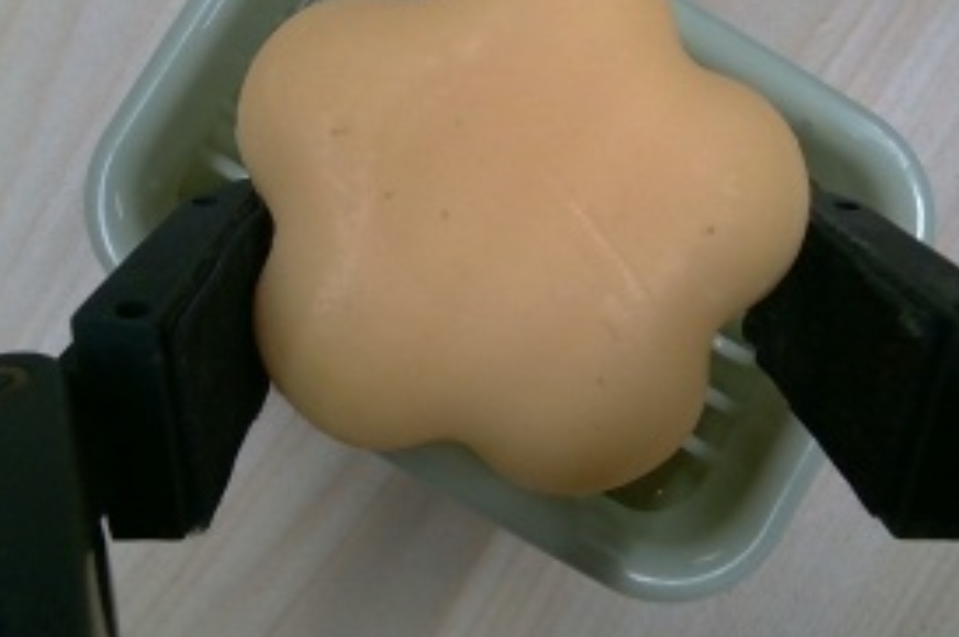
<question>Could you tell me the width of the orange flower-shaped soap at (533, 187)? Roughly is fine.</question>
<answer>It measures about 5 cm.</answer>
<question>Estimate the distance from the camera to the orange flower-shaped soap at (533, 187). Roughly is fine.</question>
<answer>8 cm, roughly.</answer>
